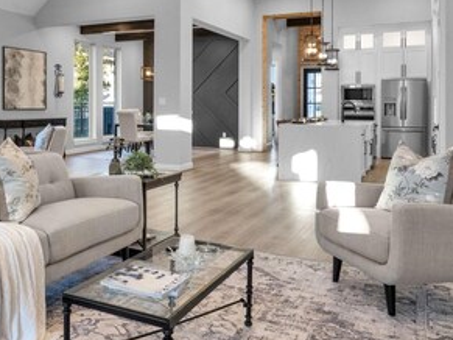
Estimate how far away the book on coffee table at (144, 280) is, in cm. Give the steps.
Endpoints: (102, 279), (177, 296)
True size ≈ 32.1 cm
Size in the image = √((177 − 102)² + (296 − 279)²) = 77 px
Focal length ≈ 490 px
Distance from the camera = focal length × true size ÷ size in the image = 490 × 32.1 ÷ 77 = 204.3 cm
